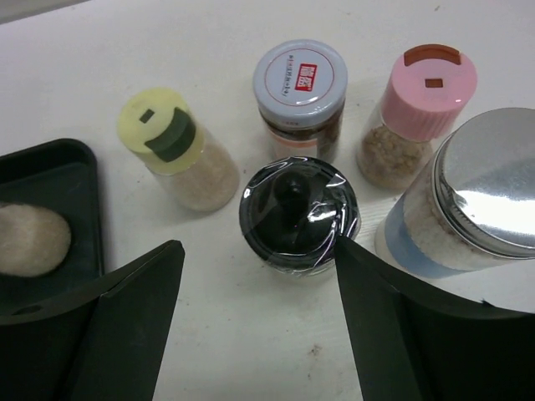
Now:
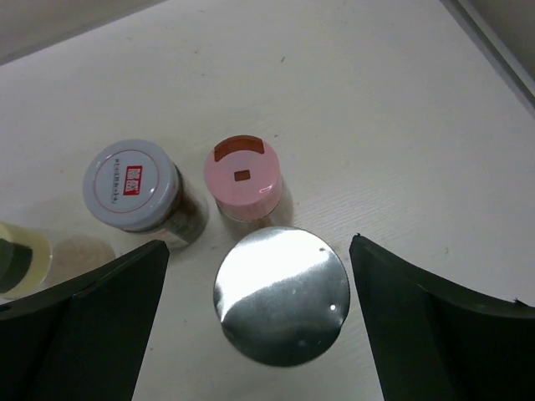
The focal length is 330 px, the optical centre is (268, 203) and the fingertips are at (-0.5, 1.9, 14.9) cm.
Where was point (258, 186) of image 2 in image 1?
[451, 96]
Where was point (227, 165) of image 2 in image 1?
[418, 71]
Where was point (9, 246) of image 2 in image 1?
[184, 121]
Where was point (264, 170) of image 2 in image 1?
[459, 81]
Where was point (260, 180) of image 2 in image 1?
[453, 90]
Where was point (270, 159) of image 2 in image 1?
[467, 72]
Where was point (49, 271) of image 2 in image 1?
[194, 164]
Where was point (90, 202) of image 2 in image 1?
[259, 90]
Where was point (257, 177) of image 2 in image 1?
[451, 87]
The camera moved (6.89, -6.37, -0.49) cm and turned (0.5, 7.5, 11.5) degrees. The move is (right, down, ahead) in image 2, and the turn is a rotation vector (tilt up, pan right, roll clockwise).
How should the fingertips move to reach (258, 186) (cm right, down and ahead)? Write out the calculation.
In image 1: (451, 96)
Lens distortion: small
With the camera's turn undone = (451, 96) rotated by (-0.5, -7.5, -11.5) degrees = (375, 77)
Disparity in x = 375 − 258 = 117 px
Pixels from centre = 375 − 268 = 107 px
Depth = (focal length × move right − pixels from centre × move ahead) / disparity = (330 × 6.89 − 107 × (-0.49)) / 117 = (2273.7 − (-52.43)) / 117 = 2326.13 / 117 = 19.9 cm
Right of the camera = (x − centre x) × depth / focal length = (258 − 268) × 19.9 / 330 = -0.6 cm
Down from the camera = (y − centre y) × depth / focal length = (186 − 203) × 19.9 / 330 = -1.0 cm
From the fingertips = (right, down, depth) − fingertips = (-0.6, -1.0, 19.9) − (-0.5, 1.9, 14.9) = (-0.1, -2.9, 5.0) cm
Between the fingers? no
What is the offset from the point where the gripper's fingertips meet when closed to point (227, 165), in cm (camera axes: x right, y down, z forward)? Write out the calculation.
In image 1: (418, 71)
Lens distortion: small
With the camera's turn undone = (418, 71) rotated by (-0.5, -7.5, -11.5) degrees = (341, 58)
Disparity in x = 341 − 227 = 114 px
Pixels from centre = 341 − 268 = 73 px
Depth = (focal length × move right − pixels from centre × move ahead) / disparity = (330 × 6.89 − 73 × (-0.49)) / 114 = (2273.7 − (-35.77)) / 114 = 2309.47 / 114 = 20.3 cm
Right of the camera = (x − centre x) × depth / focal length = (227 − 268) × 20.3 / 330 = -2.5 cm
Down from the camera = (y − centre y) × depth / focal length = (165 − 203) × 20.3 / 330 = -2.3 cm
From the fingertips = (right, down, depth) − fingertips = (-2.5, -2.3, 20.3) − (-0.5, 1.9, 14.9) = (-2.0, -4.2, 5.4) cm
Between the fingers? no
